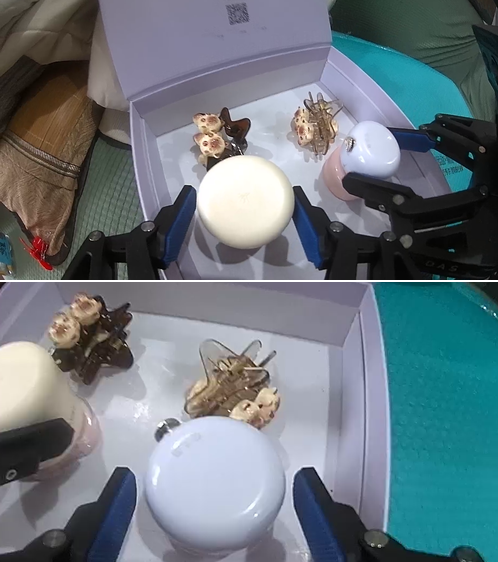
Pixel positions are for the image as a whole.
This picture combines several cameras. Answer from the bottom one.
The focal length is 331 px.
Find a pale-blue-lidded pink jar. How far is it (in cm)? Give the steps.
Location: (214, 491)
Edge pixels: (143, 485), (285, 485)
Size in pixels = 285 - 143 = 142 px
True size: about 4.7 cm
Distance = focal length * true size / size in pixels = 331 * 4.7 / 142 = 11.0 cm
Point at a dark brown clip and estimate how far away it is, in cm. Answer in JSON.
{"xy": [93, 338], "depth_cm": 17.9}
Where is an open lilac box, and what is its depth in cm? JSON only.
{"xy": [372, 391], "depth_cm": 13.4}
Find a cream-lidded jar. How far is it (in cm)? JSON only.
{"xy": [15, 389], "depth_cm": 12.2}
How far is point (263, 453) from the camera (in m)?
0.107
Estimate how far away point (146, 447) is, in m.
0.171
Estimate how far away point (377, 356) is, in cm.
13.7
